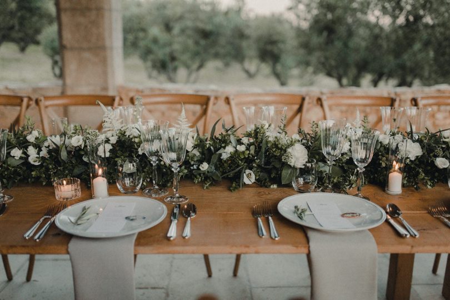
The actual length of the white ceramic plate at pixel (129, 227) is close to 28 centimetres.
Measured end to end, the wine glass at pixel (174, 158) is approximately 20 centimetres.
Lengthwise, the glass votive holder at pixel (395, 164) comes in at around 17 centimetres.
